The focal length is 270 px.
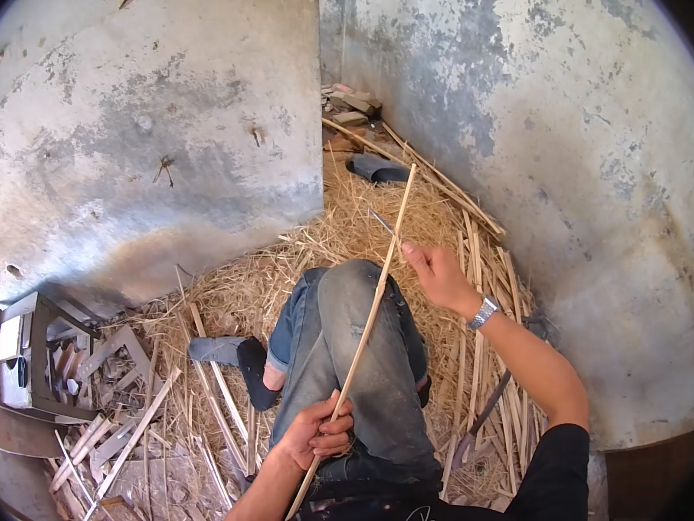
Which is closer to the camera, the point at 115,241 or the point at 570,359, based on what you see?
the point at 115,241

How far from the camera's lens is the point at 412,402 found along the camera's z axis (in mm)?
398

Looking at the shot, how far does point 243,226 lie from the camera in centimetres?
85.2

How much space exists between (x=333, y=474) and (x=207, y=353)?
0.601 metres

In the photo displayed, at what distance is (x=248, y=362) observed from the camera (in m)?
0.756

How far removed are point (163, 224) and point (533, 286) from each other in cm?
134.8

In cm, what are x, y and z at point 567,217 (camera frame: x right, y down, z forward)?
(75.4, -14.7, 67.3)

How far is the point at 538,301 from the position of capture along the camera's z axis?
0.897 m

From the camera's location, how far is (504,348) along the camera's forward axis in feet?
1.072

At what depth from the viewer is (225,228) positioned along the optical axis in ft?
2.701

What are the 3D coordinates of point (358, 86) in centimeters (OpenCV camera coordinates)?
(9.8, -122.9, 161.6)

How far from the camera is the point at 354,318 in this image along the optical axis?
39.1cm

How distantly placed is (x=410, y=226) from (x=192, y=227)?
78.6 cm

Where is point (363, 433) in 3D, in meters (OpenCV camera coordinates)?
(0.031, 0.298, 0.394)

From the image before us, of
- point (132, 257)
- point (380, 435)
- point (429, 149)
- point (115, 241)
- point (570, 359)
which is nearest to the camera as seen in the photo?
point (380, 435)

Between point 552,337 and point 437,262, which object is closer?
point 437,262

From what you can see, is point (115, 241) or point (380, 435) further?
point (115, 241)

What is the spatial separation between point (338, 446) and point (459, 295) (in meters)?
0.273

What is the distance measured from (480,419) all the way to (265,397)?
700mm

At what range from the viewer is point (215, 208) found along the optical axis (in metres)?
0.734

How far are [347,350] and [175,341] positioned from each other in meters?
0.781

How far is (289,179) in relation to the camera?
30.54 inches

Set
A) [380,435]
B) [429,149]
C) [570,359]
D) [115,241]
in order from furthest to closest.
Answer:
[429,149] > [570,359] > [115,241] > [380,435]
